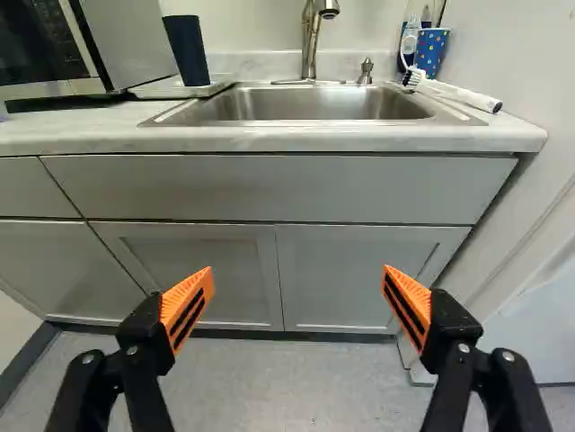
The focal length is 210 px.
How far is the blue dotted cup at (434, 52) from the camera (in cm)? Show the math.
True size ≈ 9.1 cm
Endpoints: (416, 47), (444, 55)
Size in the image = √((444 − 416)² + (55 − 47)²) = 29 px
Distance = focal length × true size / size in the image = 210 × 9.1 / 29 = 65.9 cm
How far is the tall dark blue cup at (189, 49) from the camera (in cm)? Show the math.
True size ≈ 7.5 cm
Endpoints: (173, 53), (203, 47)
Size in the image = √((203 − 173)² + (53 − 47)²) = 31 px
Distance = focal length × true size / size in the image = 210 × 7.5 / 31 = 50.8 cm
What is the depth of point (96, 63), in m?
0.459
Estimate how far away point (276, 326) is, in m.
0.861
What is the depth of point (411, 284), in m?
0.146
